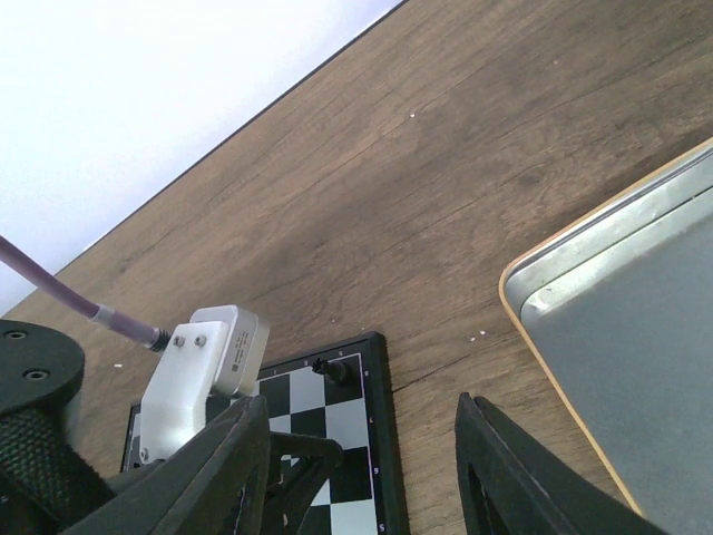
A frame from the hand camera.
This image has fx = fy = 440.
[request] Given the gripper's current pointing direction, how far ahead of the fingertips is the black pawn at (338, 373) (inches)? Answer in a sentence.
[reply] Measured along the approach axis, the fingertips are short of the black pawn at (338, 373) by 7.0 in.
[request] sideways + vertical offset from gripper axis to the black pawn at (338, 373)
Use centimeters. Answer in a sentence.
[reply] It's 1.6 cm to the left and 12.9 cm down in the gripper's frame.
